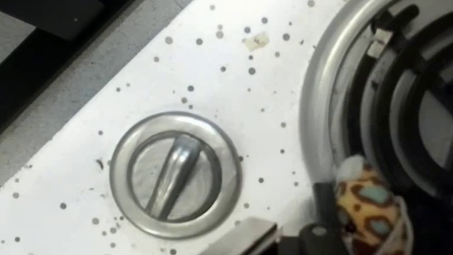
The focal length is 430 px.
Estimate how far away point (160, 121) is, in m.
0.180
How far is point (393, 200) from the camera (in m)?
0.145
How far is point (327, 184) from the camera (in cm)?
17.7
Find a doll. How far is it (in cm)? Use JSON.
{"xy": [371, 209], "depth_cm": 14.0}
